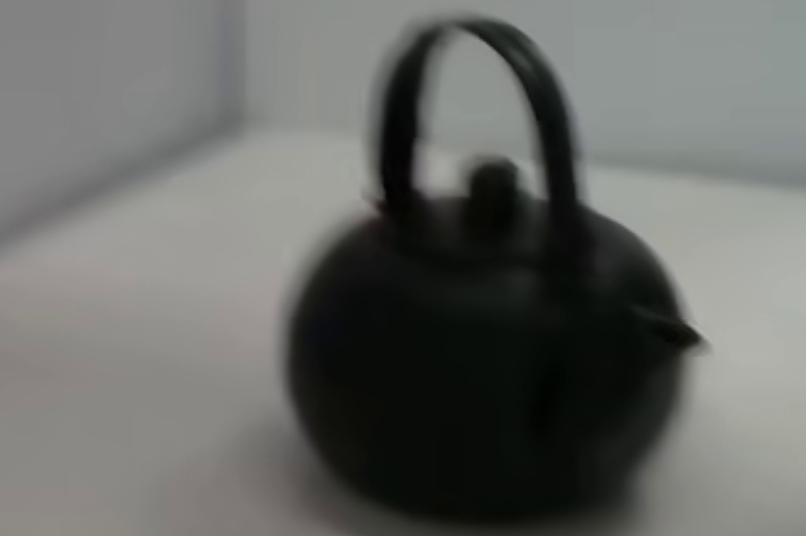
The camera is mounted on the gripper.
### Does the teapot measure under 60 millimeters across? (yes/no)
no

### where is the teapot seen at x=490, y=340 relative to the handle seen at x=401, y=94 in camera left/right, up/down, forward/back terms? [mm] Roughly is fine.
right 24 millimeters; down 70 millimeters; back 26 millimeters

